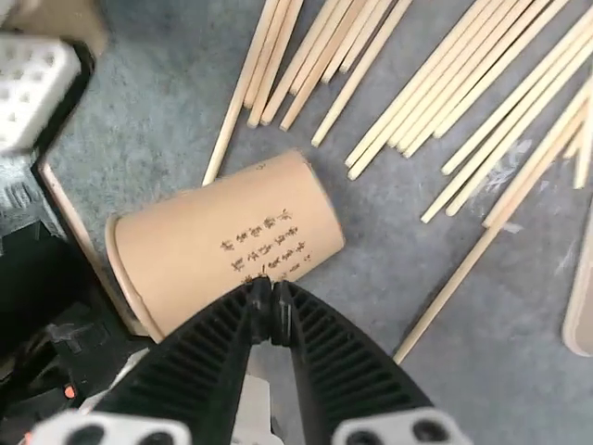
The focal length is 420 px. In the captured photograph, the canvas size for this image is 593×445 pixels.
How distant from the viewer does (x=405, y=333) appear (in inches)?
9.99

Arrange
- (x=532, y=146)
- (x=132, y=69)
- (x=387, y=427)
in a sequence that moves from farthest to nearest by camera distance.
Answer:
1. (x=532, y=146)
2. (x=132, y=69)
3. (x=387, y=427)

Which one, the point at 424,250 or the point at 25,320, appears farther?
the point at 424,250

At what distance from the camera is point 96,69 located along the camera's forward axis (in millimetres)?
209

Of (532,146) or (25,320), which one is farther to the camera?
(532,146)

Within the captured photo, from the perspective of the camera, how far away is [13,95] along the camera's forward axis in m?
0.193

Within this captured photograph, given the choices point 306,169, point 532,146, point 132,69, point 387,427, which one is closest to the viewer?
point 387,427

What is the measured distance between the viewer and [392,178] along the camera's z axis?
0.771 ft

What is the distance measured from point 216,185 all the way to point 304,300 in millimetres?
80

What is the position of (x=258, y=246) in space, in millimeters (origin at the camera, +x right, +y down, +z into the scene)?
(-19, 9, 171)

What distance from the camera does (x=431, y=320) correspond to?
0.815 feet

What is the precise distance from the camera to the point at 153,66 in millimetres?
211

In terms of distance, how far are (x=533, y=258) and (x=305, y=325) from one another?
19.8cm

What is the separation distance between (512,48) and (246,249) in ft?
0.591

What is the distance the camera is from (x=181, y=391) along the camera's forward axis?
0.281ft

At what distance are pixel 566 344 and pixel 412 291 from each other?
0.346ft

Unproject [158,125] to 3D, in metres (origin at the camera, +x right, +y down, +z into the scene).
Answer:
(-0.076, -0.050, 0.217)

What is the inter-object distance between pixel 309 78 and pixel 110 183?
0.117 m

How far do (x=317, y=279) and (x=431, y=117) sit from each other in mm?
110

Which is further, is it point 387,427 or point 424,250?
point 424,250

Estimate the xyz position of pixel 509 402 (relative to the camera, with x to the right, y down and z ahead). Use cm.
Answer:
(13.1, 11.6, 27.0)

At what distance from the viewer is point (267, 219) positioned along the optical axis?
17.2cm

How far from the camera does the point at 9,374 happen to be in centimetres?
25.8
